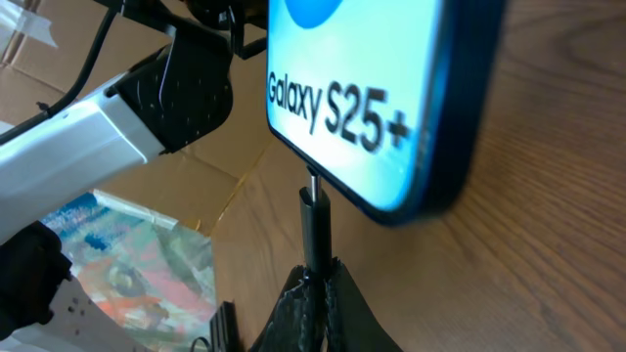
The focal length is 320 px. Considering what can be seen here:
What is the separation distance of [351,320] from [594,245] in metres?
0.28

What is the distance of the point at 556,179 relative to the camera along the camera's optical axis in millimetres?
283

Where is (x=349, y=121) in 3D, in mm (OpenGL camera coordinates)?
(7, 9, -52)

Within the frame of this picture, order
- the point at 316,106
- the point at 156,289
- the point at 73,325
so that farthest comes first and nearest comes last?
the point at 156,289, the point at 73,325, the point at 316,106

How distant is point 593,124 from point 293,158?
549 mm

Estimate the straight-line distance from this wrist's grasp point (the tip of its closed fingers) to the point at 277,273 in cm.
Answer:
51.0

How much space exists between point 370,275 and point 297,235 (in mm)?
202

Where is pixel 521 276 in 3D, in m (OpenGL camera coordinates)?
(0.182, -0.087, -0.270)

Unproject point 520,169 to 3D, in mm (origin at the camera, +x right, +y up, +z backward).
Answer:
(209, 5, -312)

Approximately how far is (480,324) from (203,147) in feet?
2.56

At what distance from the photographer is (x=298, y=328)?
6.2 cm

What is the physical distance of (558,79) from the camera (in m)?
0.32

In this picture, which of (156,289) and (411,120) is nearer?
(411,120)

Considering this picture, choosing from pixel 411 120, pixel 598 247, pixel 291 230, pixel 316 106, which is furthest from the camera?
pixel 291 230

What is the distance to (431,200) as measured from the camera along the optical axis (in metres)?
0.04

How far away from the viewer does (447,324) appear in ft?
0.99

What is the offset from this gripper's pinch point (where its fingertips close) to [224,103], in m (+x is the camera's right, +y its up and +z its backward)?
(-0.057, 0.082, -0.116)

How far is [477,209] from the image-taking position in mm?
329

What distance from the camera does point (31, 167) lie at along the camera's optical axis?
209 mm

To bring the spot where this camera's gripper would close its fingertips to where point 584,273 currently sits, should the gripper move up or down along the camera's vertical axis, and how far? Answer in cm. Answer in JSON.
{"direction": "down", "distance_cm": 4.0}

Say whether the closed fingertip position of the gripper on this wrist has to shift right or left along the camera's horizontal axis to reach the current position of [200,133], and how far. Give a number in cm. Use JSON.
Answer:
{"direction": "left", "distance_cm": 7.4}

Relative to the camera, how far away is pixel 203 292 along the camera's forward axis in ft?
3.54

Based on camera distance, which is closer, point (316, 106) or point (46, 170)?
point (316, 106)

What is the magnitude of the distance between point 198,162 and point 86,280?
49.5 centimetres

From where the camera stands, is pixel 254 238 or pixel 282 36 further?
pixel 254 238

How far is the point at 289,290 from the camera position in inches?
3.01

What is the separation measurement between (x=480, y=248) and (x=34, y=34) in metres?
0.95
